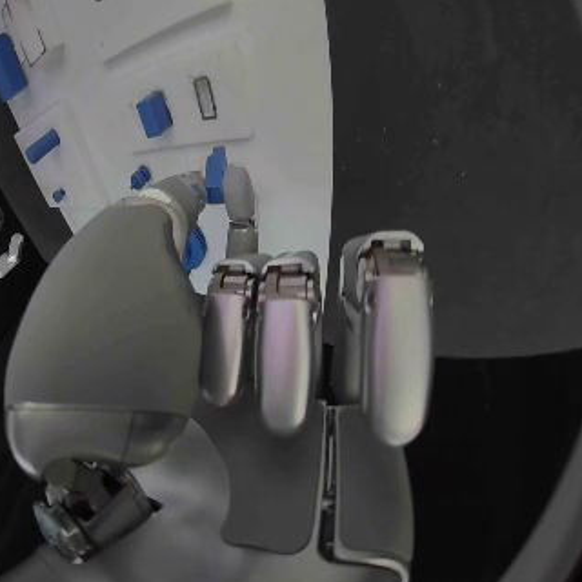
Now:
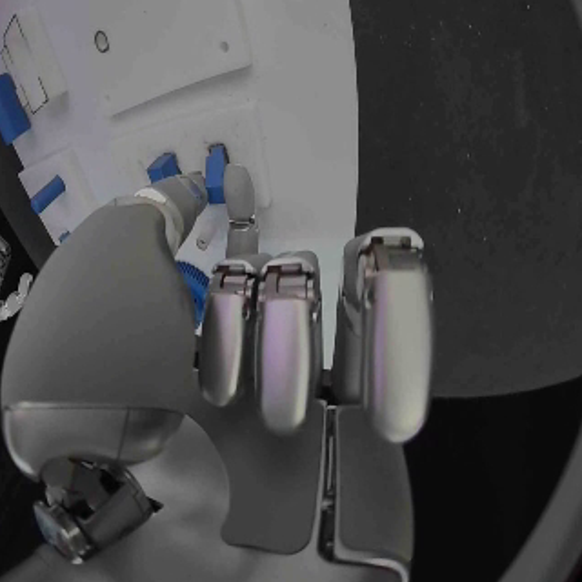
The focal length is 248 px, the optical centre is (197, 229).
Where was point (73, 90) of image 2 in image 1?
[69, 42]
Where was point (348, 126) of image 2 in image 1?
[320, 56]
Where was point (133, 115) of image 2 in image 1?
[125, 60]
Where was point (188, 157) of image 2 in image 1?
[174, 93]
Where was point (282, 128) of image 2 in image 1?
[260, 61]
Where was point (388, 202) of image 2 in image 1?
[363, 135]
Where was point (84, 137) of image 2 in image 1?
[78, 87]
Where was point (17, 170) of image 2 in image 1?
[12, 130]
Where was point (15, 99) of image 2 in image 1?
[13, 56]
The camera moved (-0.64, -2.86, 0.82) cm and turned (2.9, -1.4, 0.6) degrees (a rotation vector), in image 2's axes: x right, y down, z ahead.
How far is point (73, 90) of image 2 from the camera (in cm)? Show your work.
Match in image 1: (69, 42)
Lens distortion: too large to triangulate
Estimated depth ≈ 17.4 cm
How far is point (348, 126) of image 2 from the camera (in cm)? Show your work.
Match in image 1: (320, 56)
Lens distortion: too large to triangulate
Estimated depth ≈ 10.5 cm
